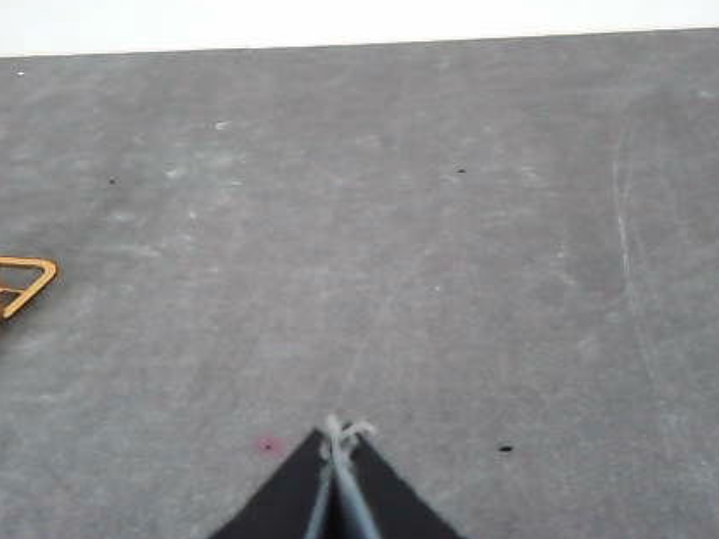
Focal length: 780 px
What's the z-distance of the spot at (135, 498) from the camera? (in centimeters) Number only.
27.3
The spot at (322, 221) is how far from the camera? (in centimeters) Number only.
44.3
Report the depth value at the spot at (209, 375). (in centimeters) Number only.
32.9
Can you estimate how far the spot at (178, 33) is from the spot at (405, 171)? (in centimeters) Number only.
34.4
